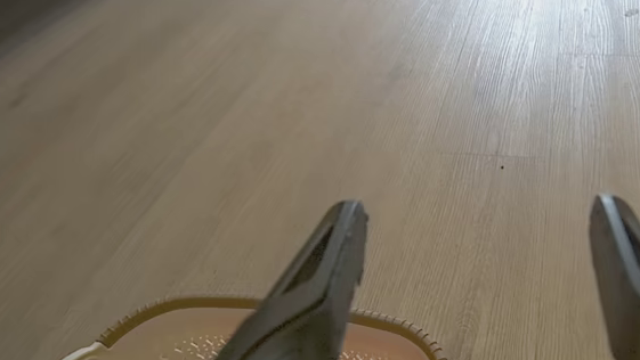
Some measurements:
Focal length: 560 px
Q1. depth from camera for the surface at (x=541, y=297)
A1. approximately 60.1 cm

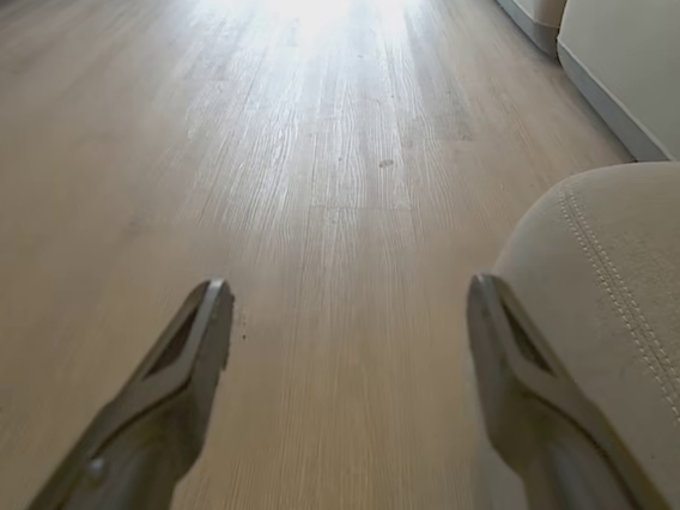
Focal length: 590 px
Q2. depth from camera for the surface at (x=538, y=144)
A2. approximately 125.4 cm

